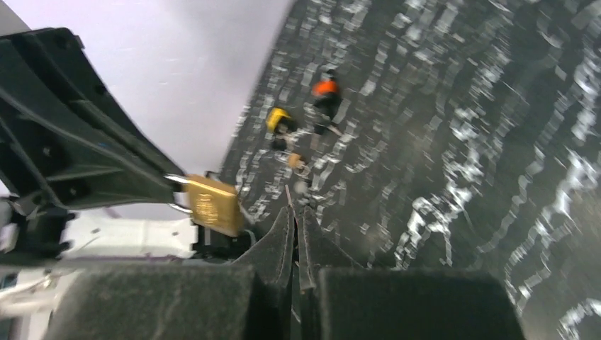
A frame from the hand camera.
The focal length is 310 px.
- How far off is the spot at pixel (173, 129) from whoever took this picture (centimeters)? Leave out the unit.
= 79.7
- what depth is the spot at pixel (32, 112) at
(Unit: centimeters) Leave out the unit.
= 16.2
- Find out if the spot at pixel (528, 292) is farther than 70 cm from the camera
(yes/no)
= no
